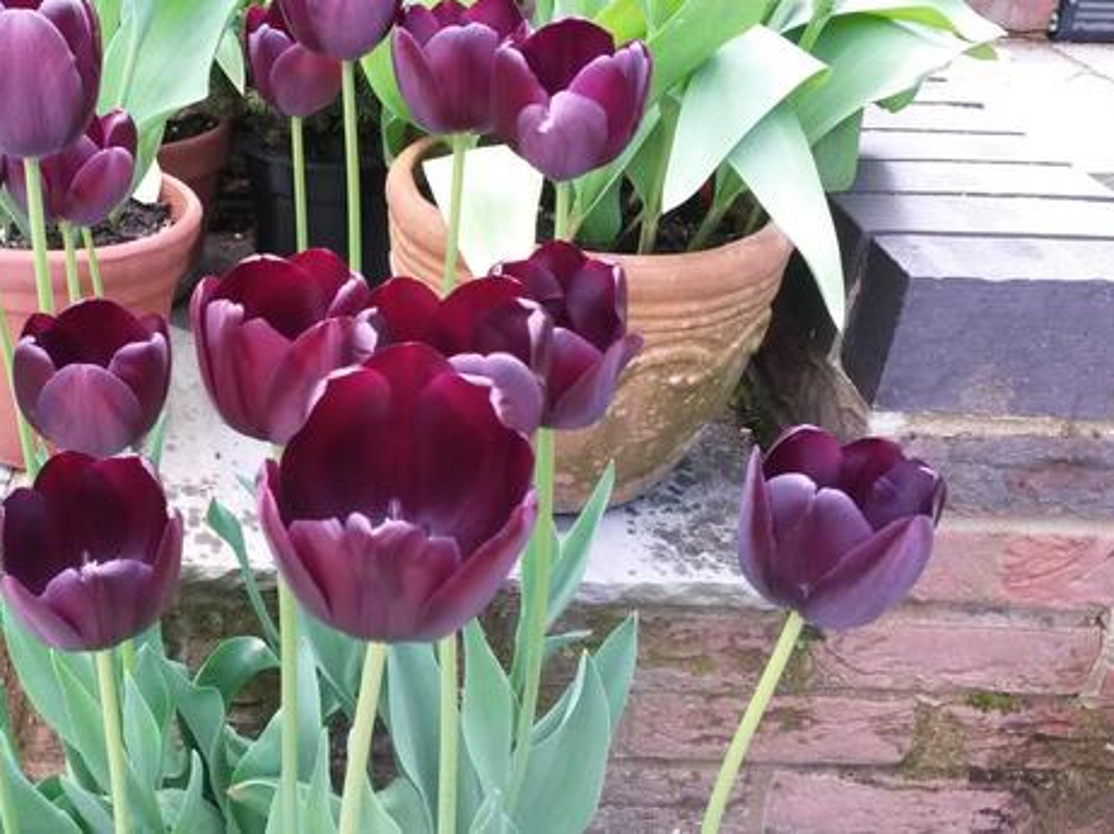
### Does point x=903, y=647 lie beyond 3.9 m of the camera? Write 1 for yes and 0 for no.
0

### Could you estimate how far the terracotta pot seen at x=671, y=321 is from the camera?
Roughly 1.55 m.

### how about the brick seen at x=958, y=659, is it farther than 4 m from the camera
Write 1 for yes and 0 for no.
0

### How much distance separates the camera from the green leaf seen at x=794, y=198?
Roughly 1.46 m.

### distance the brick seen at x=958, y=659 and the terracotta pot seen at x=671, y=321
Roughly 0.37 m.

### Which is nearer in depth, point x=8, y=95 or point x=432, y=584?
Point x=432, y=584.

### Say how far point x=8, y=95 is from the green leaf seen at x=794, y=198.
Roughly 0.60 m.

